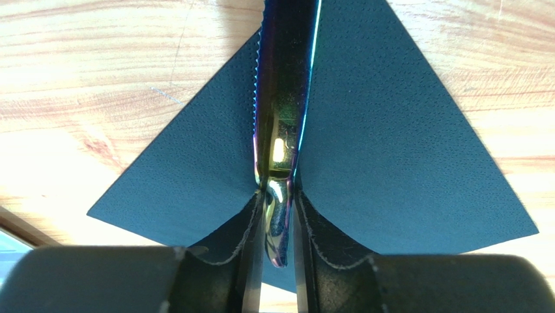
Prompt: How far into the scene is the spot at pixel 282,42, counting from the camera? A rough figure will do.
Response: Approx. 9 centimetres

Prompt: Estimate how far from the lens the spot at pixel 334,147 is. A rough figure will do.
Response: Approx. 12 centimetres

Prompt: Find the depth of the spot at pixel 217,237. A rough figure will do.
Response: Approx. 8 centimetres

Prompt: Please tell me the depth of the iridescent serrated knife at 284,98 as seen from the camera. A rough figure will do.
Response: Approx. 10 centimetres

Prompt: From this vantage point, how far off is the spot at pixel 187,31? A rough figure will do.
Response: Approx. 9 centimetres

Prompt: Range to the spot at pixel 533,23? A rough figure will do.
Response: Approx. 8 centimetres

